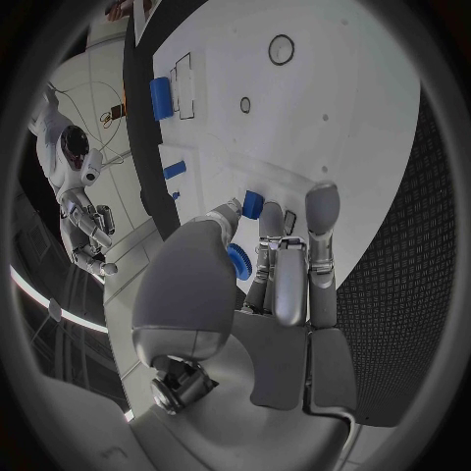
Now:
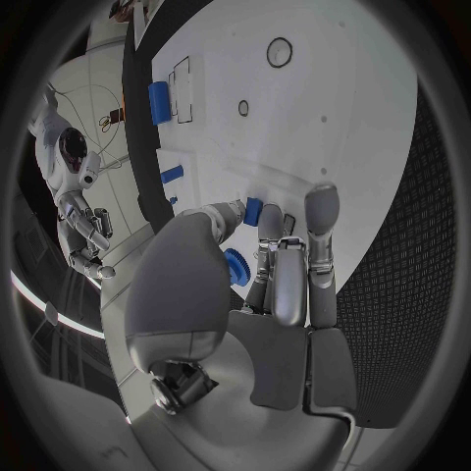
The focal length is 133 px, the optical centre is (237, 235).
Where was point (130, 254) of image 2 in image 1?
[133, 249]
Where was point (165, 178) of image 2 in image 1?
[167, 173]
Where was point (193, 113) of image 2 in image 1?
[195, 109]
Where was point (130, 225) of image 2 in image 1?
[132, 220]
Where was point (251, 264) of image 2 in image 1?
[252, 258]
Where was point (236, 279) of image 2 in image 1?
[238, 273]
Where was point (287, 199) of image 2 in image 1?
[288, 196]
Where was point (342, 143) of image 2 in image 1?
[344, 142]
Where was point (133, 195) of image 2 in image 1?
[136, 190]
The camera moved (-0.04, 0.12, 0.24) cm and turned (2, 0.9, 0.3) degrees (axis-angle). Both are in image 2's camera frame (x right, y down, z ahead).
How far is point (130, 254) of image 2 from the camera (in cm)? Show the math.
Match in image 1: (133, 249)
Lens distortion: too large to triangulate
Depth by eye ≈ 146.8 cm
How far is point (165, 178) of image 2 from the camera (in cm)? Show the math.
Match in image 1: (167, 173)
Lens distortion: too large to triangulate
Depth by eye ≈ 17.3 cm
